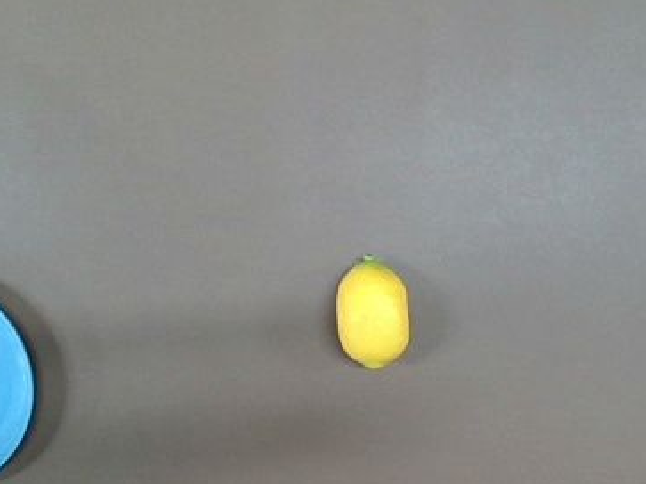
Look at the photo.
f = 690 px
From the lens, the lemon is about five hundred forty-nine millimetres away.
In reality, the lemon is fifty-eight millimetres wide.
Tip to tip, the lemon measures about ninety-one millimetres.
